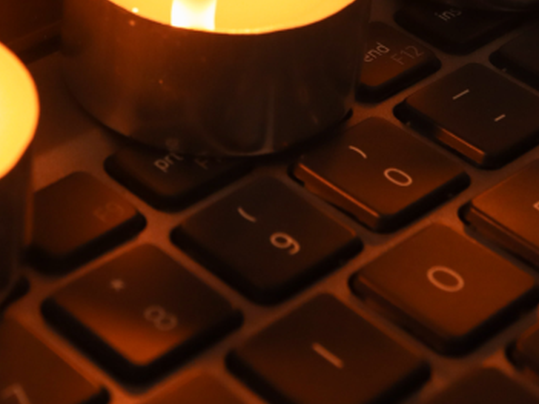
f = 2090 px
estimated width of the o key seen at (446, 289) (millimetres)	13
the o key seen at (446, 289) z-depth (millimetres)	220
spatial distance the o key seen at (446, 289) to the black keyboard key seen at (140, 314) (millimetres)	33
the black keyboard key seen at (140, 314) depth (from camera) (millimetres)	214
